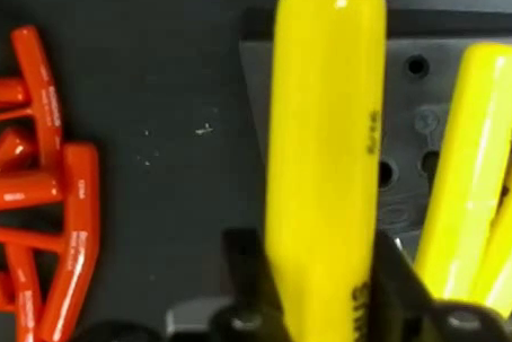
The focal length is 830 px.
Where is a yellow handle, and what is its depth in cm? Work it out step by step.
Location: (330, 29)
Endpoints: (266, 207), (375, 213)
Size in pixels = sqrt((375 - 266)^2 + (213 - 207)^2) = 109 px
Actual size ≈ 2.0 cm
Distance from the camera = focal length * actual size / size in pixels = 830 * 2.0 / 109 = 15.2 cm
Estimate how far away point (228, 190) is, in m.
0.390
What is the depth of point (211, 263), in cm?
39.9
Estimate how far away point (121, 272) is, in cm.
41.3
